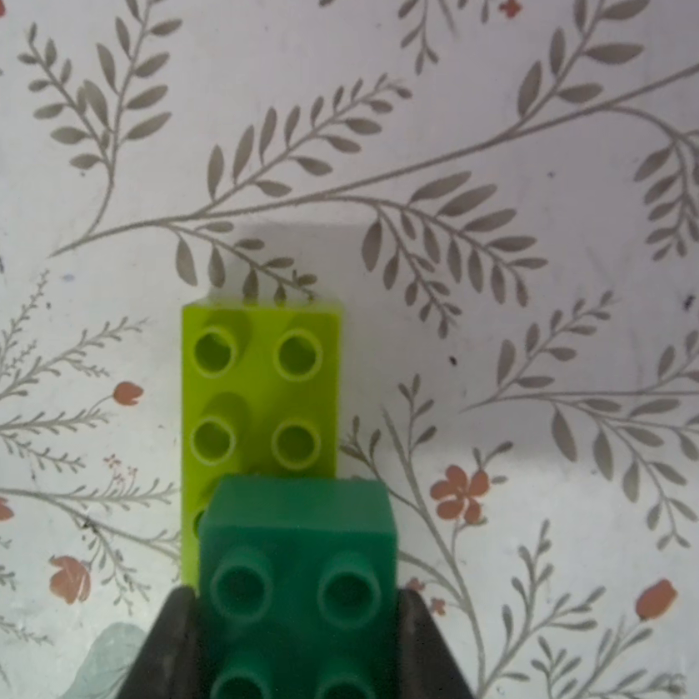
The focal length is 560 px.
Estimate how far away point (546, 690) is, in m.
0.131
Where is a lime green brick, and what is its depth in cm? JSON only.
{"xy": [261, 356], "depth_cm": 10.9}
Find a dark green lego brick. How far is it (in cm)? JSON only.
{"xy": [299, 541], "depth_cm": 8.4}
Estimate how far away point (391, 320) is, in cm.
12.7
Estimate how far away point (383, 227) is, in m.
0.125
